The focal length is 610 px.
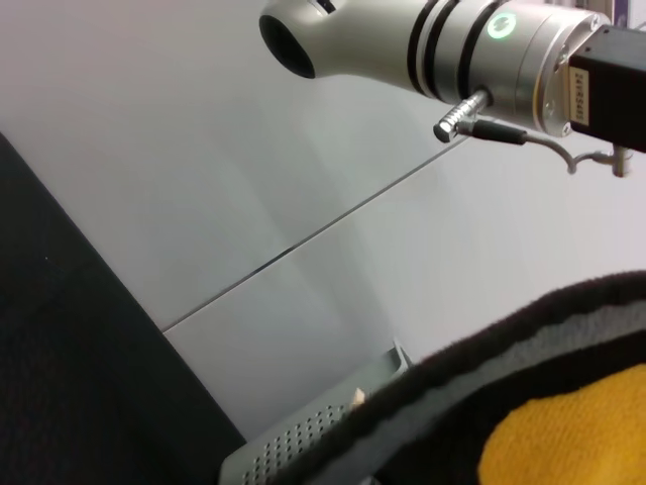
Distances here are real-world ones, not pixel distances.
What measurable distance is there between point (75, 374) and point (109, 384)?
0.110 feet

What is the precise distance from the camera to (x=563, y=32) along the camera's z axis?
0.249 m

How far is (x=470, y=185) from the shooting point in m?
0.534

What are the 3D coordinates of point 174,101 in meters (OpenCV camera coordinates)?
(-0.125, -0.114, 0.491)

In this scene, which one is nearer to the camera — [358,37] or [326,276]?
[358,37]

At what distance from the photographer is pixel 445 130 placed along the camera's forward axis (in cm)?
26.8

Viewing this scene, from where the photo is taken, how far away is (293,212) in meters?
0.524

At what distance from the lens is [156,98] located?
49.0 centimetres

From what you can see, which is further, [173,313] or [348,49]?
[173,313]

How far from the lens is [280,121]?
50.2 cm

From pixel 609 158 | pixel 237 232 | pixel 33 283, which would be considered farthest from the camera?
pixel 237 232

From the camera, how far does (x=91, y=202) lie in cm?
50.8

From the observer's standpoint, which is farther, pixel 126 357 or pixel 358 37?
pixel 126 357

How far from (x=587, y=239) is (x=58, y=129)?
1.519 feet

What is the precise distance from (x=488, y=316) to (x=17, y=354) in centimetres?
38.9

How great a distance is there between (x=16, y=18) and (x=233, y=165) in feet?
0.639

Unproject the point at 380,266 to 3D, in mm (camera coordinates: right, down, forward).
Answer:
(45, 20, 545)

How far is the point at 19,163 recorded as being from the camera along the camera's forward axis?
0.487 m

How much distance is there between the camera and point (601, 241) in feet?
1.836

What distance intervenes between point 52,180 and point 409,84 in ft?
1.055

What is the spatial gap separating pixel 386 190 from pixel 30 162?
292mm

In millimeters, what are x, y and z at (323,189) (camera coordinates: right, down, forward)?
(-6, -47, 521)

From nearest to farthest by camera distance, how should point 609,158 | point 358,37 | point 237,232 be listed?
point 609,158, point 358,37, point 237,232
